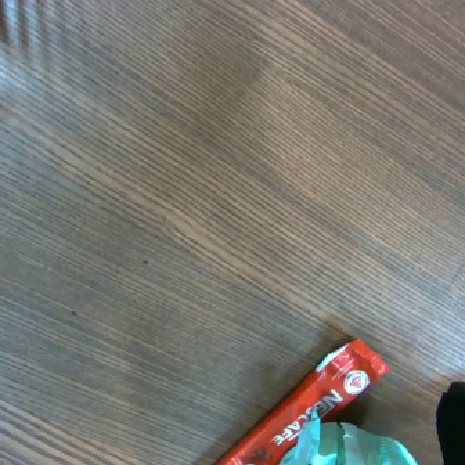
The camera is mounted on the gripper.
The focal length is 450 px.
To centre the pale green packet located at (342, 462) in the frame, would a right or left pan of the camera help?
right
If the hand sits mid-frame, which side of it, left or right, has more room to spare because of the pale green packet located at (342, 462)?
left
